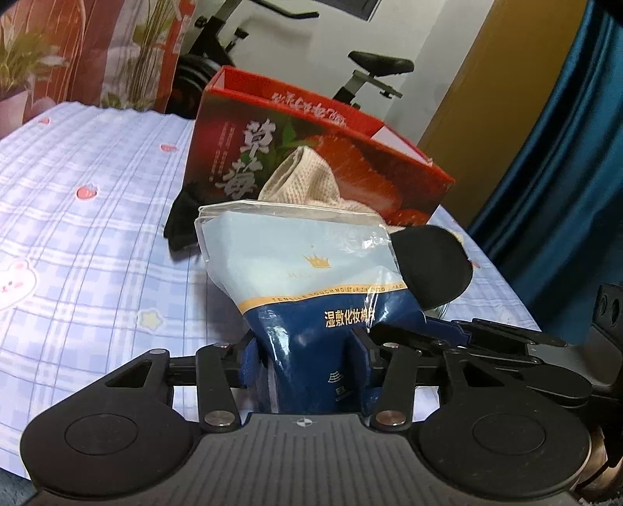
Report the depth value at the surface at (x=450, y=367). (in millimetres) Leave out the unit.
81
Say the depth of the surface at (x=407, y=57). (in millimetres) Leave out the unit.
1026
Out of the surface at (x=96, y=368) and the surface at (x=544, y=266), which is closer in?
surface at (x=96, y=368)
Compute the depth of the surface at (x=343, y=91) in camera coordinates. (in millimetres) Leave out the unit.
928
